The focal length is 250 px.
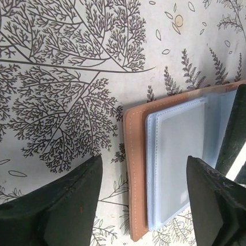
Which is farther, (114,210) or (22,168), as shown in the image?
(114,210)

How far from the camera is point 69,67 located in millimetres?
128

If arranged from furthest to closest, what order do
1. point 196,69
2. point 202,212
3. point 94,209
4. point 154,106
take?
1. point 196,69
2. point 154,106
3. point 94,209
4. point 202,212

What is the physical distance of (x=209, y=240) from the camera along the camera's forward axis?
0.092 metres

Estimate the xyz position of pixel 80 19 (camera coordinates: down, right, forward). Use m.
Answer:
(-0.050, -0.020, 0.125)

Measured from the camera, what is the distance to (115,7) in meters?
0.133

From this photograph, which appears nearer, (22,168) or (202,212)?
(202,212)

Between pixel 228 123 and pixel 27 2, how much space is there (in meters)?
0.143

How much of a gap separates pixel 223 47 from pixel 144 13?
0.272ft

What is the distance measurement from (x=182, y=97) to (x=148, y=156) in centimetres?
5.0

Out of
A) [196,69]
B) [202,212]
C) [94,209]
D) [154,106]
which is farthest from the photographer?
[196,69]

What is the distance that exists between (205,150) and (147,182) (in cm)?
6.1

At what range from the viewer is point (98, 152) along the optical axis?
15.2 centimetres

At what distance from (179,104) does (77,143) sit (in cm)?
7.4

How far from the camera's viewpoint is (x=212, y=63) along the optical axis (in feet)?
0.622

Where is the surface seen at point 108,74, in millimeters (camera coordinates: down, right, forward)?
(-27, -7, 142)

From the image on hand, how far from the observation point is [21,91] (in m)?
0.119

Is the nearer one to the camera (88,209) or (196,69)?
(88,209)

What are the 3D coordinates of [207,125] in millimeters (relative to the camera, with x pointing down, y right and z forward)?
(2, 66, 190)

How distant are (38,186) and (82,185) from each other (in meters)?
0.043

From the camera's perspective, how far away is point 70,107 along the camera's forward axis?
0.135 m

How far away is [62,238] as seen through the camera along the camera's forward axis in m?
0.081

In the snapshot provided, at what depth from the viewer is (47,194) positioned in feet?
0.293
